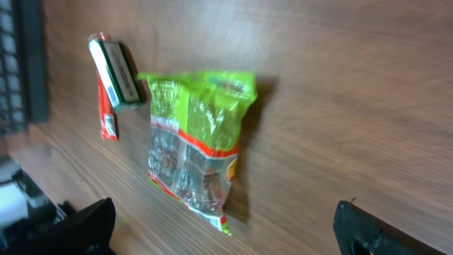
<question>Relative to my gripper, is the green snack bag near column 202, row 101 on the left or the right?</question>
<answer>Left.</answer>
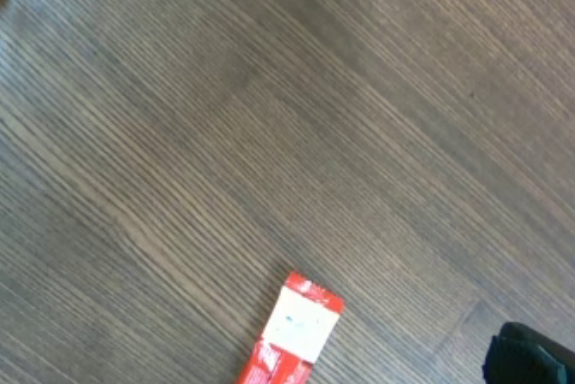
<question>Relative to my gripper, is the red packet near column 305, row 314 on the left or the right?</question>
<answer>Right.</answer>
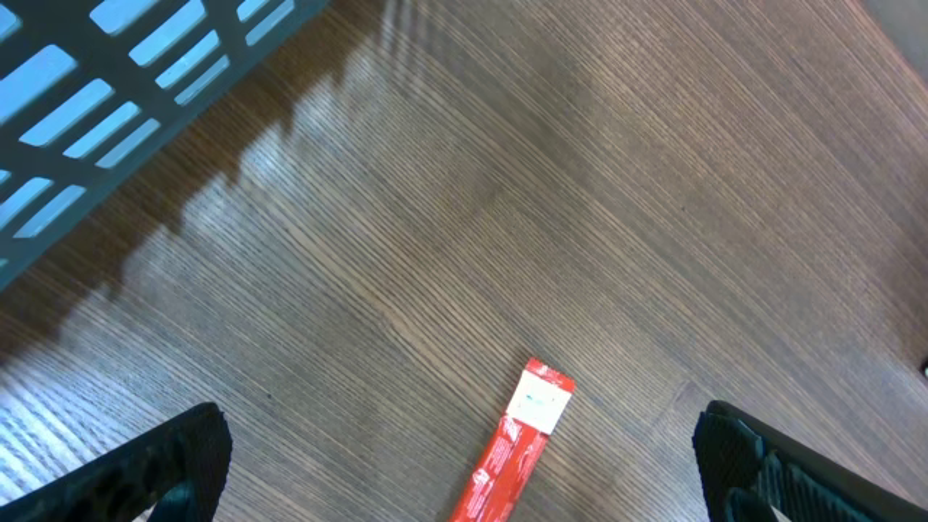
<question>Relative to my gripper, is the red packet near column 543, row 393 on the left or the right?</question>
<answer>Right.</answer>
